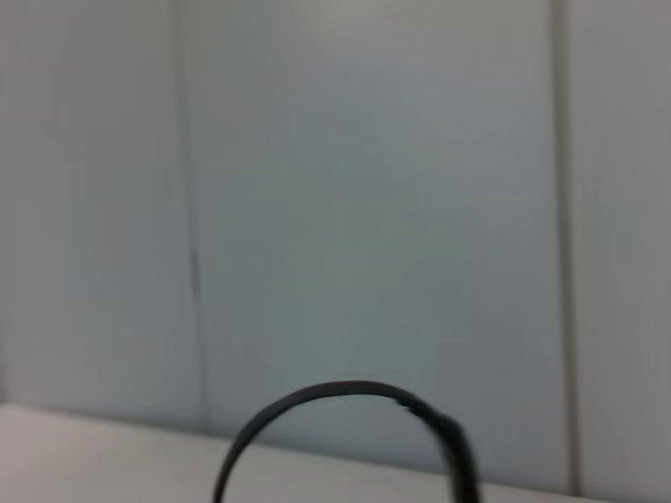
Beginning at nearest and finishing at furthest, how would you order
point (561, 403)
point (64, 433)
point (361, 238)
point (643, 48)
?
point (643, 48) < point (561, 403) < point (361, 238) < point (64, 433)

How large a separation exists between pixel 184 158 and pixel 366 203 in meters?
0.227

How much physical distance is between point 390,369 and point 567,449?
0.523 feet

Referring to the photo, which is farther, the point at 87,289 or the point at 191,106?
the point at 87,289

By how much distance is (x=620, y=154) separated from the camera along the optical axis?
0.453 m

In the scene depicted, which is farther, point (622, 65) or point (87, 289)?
point (87, 289)

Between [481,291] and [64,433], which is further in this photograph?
[64,433]

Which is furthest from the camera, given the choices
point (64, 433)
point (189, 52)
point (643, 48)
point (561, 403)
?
point (64, 433)

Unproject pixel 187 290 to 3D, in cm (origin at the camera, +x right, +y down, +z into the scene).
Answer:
(-17.0, 4.2, 69.8)

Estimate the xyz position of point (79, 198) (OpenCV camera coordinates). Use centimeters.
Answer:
(-31.8, -6.6, 77.2)

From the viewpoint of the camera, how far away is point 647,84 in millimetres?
439

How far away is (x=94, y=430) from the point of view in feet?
2.438

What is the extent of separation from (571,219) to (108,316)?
0.548 m

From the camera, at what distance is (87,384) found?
0.799m

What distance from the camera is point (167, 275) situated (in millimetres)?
711

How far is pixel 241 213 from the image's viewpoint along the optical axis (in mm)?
646

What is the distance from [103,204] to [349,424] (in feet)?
1.285

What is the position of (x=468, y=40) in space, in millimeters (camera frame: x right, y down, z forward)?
(98, -167, 501)

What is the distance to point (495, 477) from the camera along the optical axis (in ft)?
1.746

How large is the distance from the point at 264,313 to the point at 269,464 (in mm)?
145

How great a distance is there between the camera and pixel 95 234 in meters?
0.764

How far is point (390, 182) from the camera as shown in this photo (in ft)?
1.812

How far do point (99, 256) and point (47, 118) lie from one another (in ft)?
0.604
